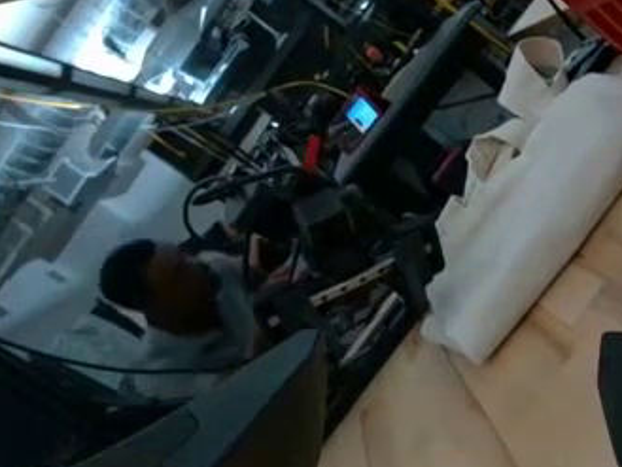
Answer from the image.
Operator: What's the camera-distance offset of the spot at pixel [365, 222] beyond the spot at pixel [214, 450] in cm? Round it.
Robot: 56 centimeters.
Operator: Which lies at a shorter distance from the camera: the spot at pixel [488, 31] or the spot at pixel [520, 210]?
Robot: The spot at pixel [520, 210].
Operator: i need the depth for the spot at pixel [254, 246]
(in cm) Round it.
Robot: 63 centimeters.
Operator: What depth would a depth sensor at the camera report for the spot at pixel [397, 311] in cm? Round it.
Robot: 78 centimeters.
